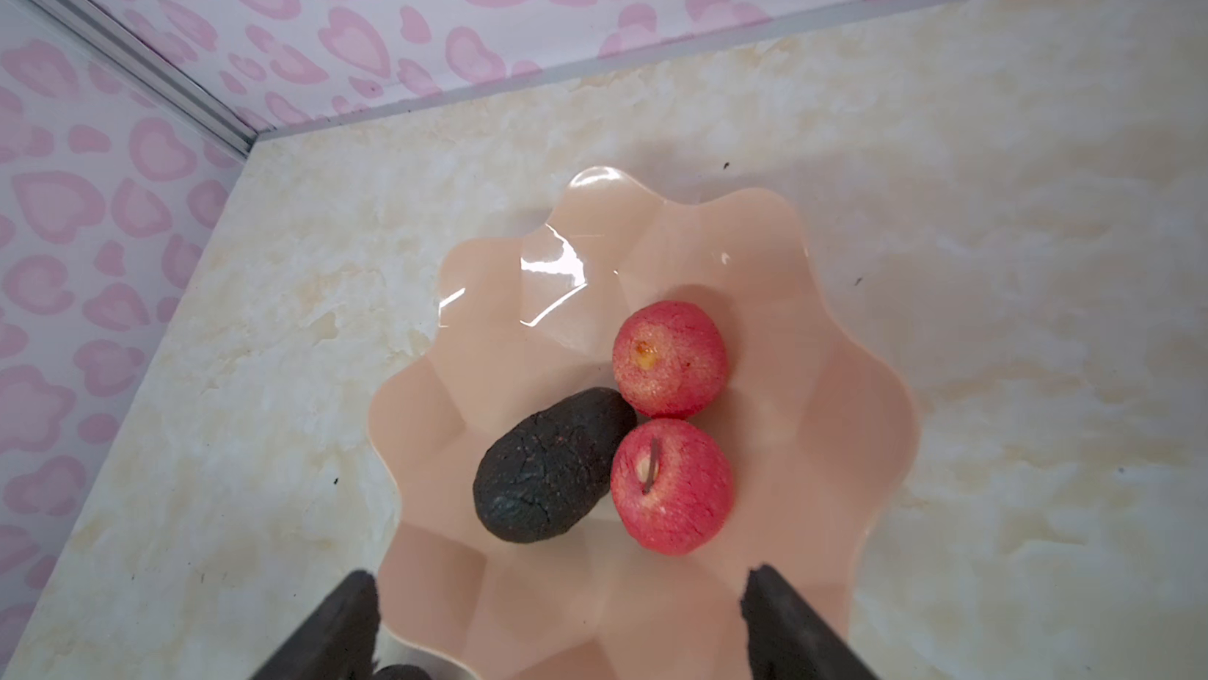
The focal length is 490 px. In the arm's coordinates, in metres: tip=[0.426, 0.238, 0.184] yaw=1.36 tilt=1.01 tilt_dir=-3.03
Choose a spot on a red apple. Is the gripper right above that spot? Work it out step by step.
Red apple: pixel (670, 479)
Where the gripper would land: (707, 584)
Error right in the picture ≈ -0.003 m
Error up in the picture ≈ 0.036 m
Picture right, in the arm's axes = (cos(yaw), sin(yaw)) = (cos(1.36), sin(1.36)) = (0.209, 0.978)
Picture up, in the arm's axes = (-sin(yaw), cos(yaw)) = (-0.978, 0.209)
Move = error right × picture right + error up × picture up = -0.003 × (0.209, 0.978) + 0.036 × (-0.978, 0.209) = (-0.036, 0.005) m
Target = tip + move = (0.426, 0.238) + (-0.036, 0.005) = (0.390, 0.243) m
Length of the move = √((-0.036)² + 0.005²) = 0.036 m
Lined up (within 0.02 m)? 0.036 ≥ 0.02, so no
